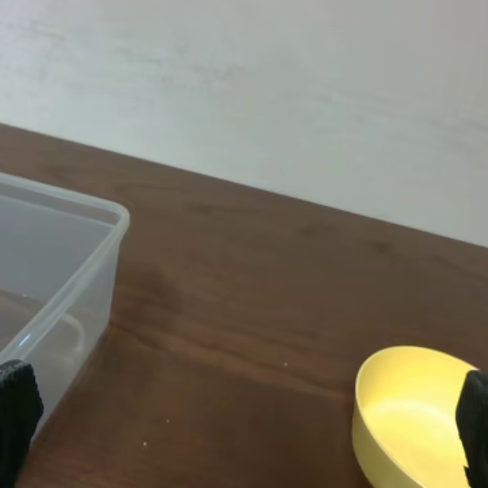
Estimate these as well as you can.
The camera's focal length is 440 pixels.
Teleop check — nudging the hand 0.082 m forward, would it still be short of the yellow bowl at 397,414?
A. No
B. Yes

B

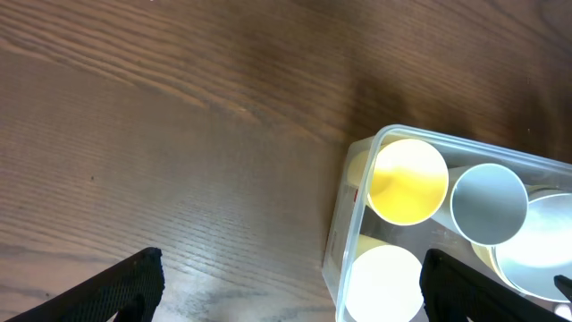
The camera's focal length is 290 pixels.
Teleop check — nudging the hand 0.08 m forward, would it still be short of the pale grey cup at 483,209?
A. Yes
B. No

A

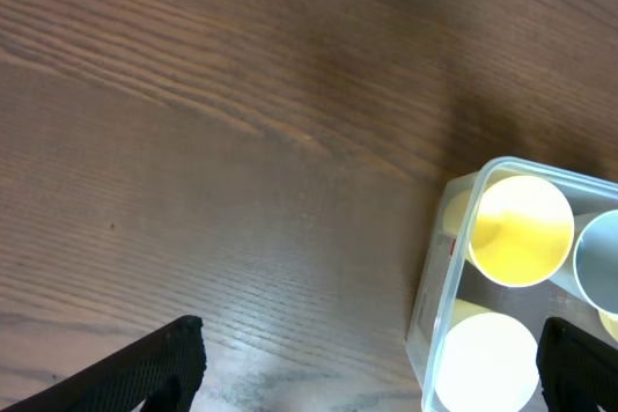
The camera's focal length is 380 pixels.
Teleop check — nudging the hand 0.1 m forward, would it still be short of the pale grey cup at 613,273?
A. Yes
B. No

A

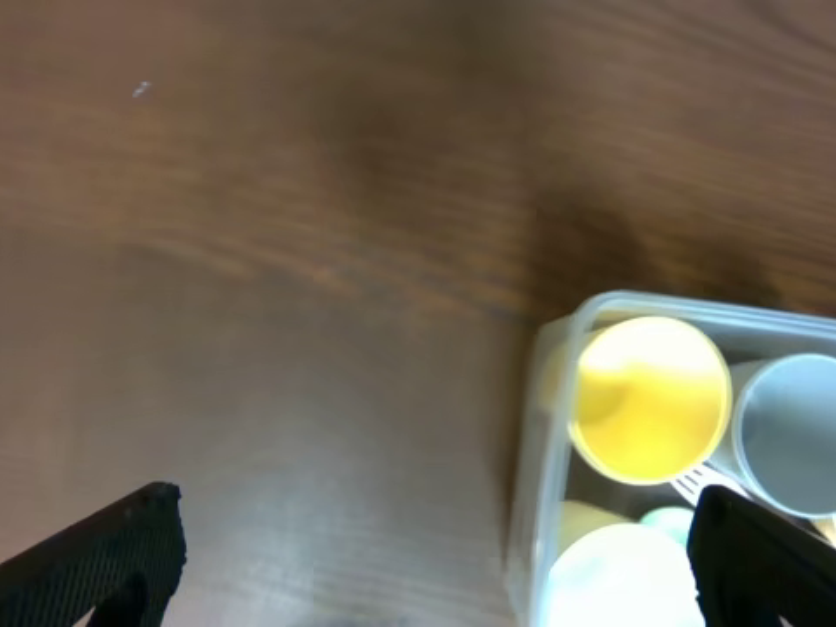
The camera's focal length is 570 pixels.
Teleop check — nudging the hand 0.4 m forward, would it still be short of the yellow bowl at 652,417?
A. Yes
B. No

B

